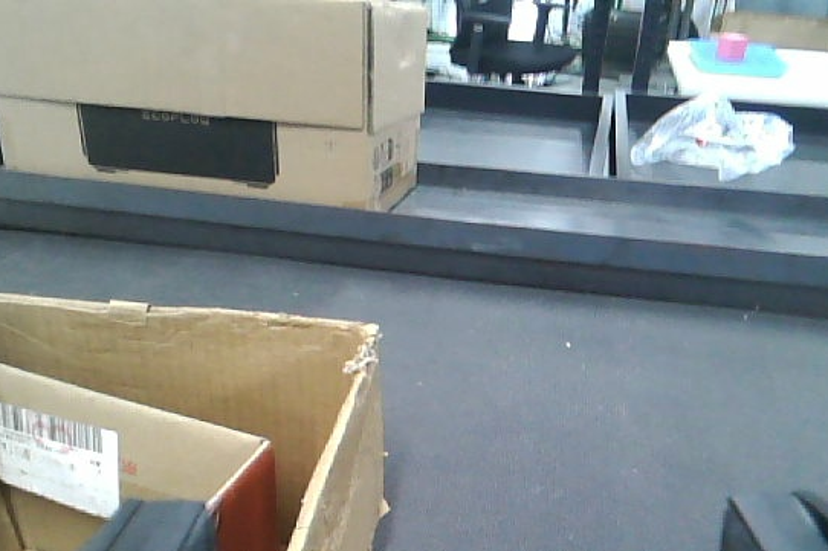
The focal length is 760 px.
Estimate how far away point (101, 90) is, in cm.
84.6
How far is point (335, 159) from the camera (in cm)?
85.2
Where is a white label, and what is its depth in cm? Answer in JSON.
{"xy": [54, 443], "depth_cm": 41.7}
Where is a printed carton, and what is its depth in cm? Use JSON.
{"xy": [200, 63], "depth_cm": 81.1}
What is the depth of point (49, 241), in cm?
92.9
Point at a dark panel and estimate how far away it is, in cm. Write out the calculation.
Pixel: (176, 145)
Edges: (82, 136), (276, 154)
Size in pixels = √((276 − 82)² + (154 − 136)²) = 195 px
Actual size ≈ 23.3 cm
Depth = focal length × actual size / size in pixels = 760 × 23.3 / 195 = 90.8 cm
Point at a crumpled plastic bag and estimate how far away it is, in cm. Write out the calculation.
Pixel: (711, 136)
Edges: (651, 125), (792, 152)
Size in pixels = √((792 − 651)² + (152 − 125)²) = 144 px
Actual size ≈ 25.8 cm
Depth = focal length × actual size / size in pixels = 760 × 25.8 / 144 = 136.2 cm
